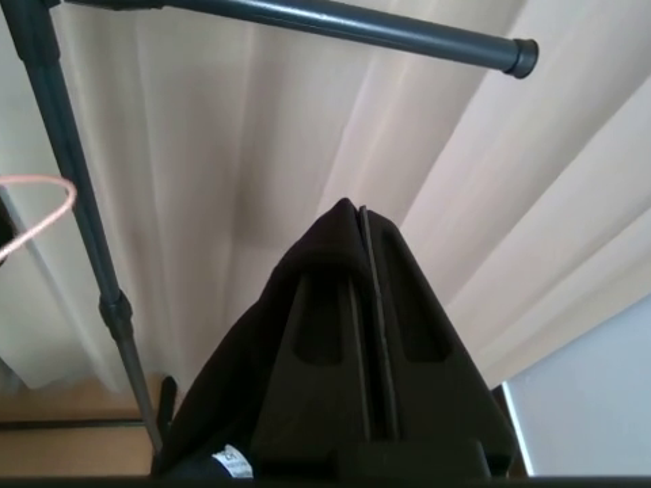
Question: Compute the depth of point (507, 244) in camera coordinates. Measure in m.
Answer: 0.794 m

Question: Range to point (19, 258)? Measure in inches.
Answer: 30.8 in

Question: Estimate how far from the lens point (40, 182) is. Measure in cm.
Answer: 58.8 cm

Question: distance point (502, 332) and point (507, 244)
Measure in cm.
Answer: 38.7 cm

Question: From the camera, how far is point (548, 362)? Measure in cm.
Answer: 122.1 cm

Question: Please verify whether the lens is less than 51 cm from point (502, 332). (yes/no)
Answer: No

